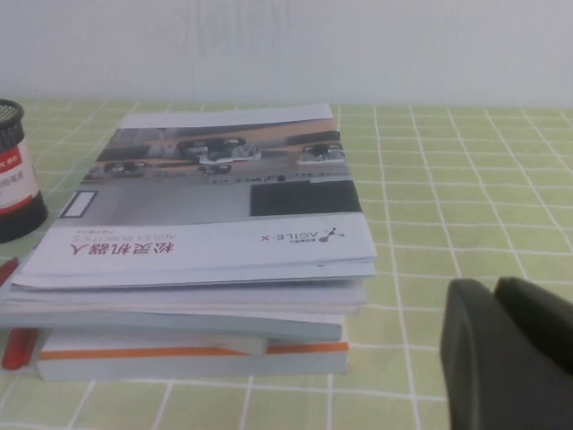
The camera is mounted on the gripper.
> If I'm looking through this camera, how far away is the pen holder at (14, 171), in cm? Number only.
45.1
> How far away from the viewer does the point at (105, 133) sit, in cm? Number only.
68.3
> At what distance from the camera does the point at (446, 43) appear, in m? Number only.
0.695
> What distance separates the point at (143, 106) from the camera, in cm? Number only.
76.9
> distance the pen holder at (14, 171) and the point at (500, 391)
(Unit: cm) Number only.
45.6
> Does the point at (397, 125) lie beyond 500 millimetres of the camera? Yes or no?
Yes.
